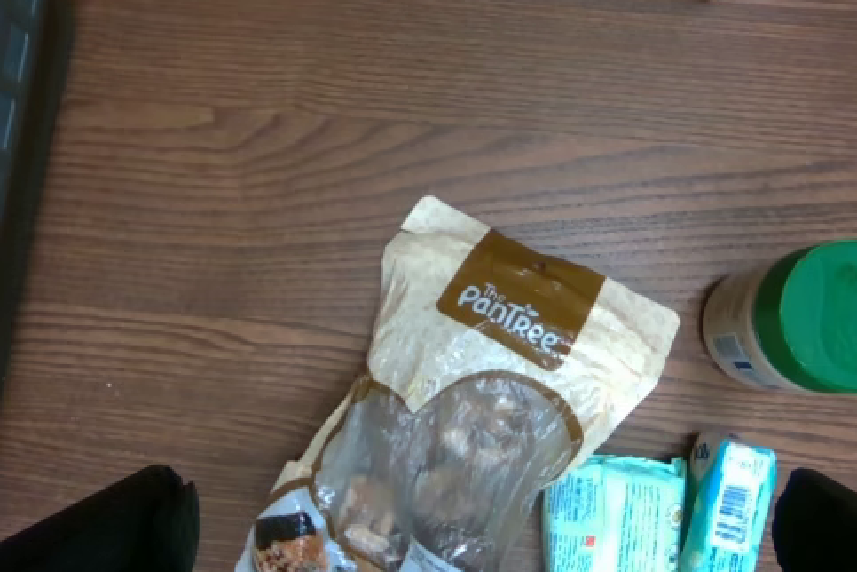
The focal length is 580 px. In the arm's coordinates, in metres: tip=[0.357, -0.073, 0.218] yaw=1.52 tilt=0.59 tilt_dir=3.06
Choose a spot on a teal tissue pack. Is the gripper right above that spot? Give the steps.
Teal tissue pack: pixel (731, 466)
Where the gripper would land: (457, 420)
Error right in the image ≈ 0.129 m
Error up in the image ≈ -0.019 m
Image right, in the arm's axes = (cos(yaw), sin(yaw)) = (cos(1.52), sin(1.52)) = (0.051, 0.999)
Image up, in the arm's axes = (-sin(yaw), cos(yaw)) = (-0.999, 0.051)
Move = error right * image right + error up * image up = 0.129 * (0.051, 0.999) + (-0.019) * (-0.999, 0.051) = (0.026, 0.128) m
New position = tip + move = (0.357, -0.073) + (0.026, 0.128) = (0.383, 0.055) m
Length of the move = sqrt(0.026^2 + 0.128^2) = 0.131 m
Lined up (within 0.02 m)? 0.131 >= 0.02, so no
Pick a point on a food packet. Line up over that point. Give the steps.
Food packet: pixel (616, 501)
Where the gripper would land: (457, 420)
Error right in the image ≈ 0.080 m
Error up in the image ≈ -0.041 m
Image right, in the arm's axes = (cos(yaw), sin(yaw)) = (cos(1.52), sin(1.52)) = (0.051, 0.999)
Image up, in the arm's axes = (-sin(yaw), cos(yaw)) = (-0.999, 0.051)
Move = error right * image right + error up * image up = 0.080 * (0.051, 0.999) + (-0.041) * (-0.999, 0.051) = (0.045, 0.078) m
New position = tip + move = (0.357, -0.073) + (0.045, 0.078) = (0.402, 0.005) m
Length of the move = sqrt(0.045^2 + 0.078^2) = 0.090 m
Lined up before moving (within 0.02 m)? 0.090 >= 0.02, so no
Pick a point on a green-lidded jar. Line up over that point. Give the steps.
Green-lidded jar: pixel (817, 322)
Where the gripper would land: (457, 420)
Error right in the image ≈ 0.151 m
Error up in the image ≈ 0.045 m
Image right, in the arm's axes = (cos(yaw), sin(yaw)) = (cos(1.52), sin(1.52)) = (0.051, 0.999)
Image up, in the arm's axes = (-sin(yaw), cos(yaw)) = (-0.999, 0.051)
Move = error right * image right + error up * image up = 0.151 * (0.051, 0.999) + 0.045 * (-0.999, 0.051) = (-0.037, 0.153) m
New position = tip + move = (0.357, -0.073) + (-0.037, 0.153) = (0.320, 0.080) m
Length of the move = sqrt((-0.037)^2 + 0.153^2) = 0.157 m
Lined up before moving (within 0.02 m)? 0.157 >= 0.02, so no
